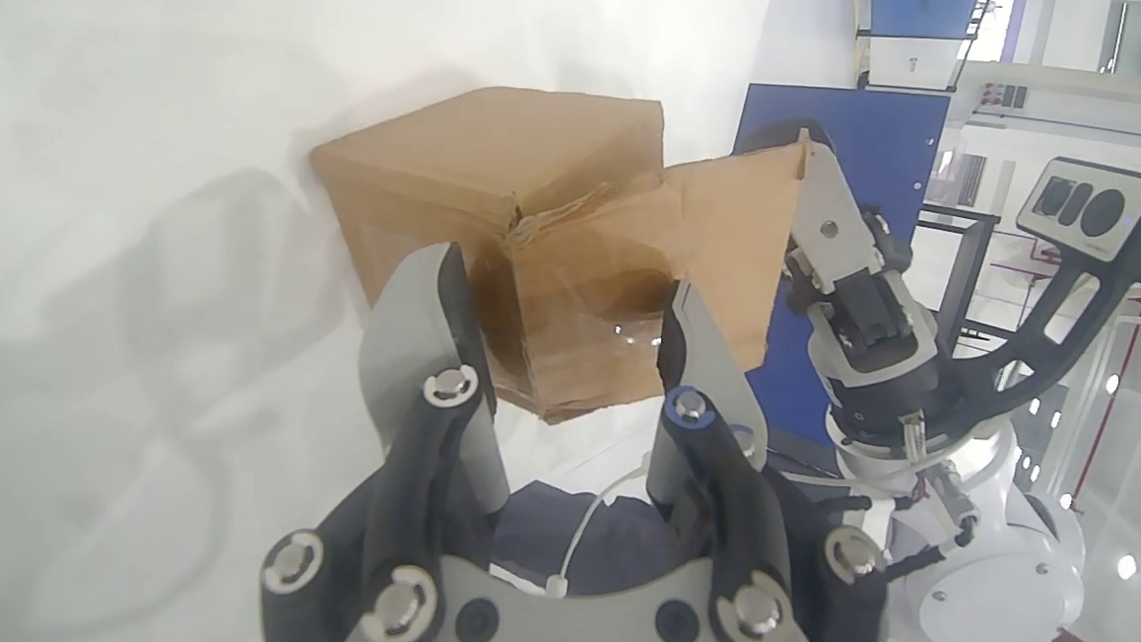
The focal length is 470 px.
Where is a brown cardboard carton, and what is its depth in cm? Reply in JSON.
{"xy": [568, 219], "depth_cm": 10.5}
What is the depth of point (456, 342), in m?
0.092
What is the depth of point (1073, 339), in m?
0.178
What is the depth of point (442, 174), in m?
0.122
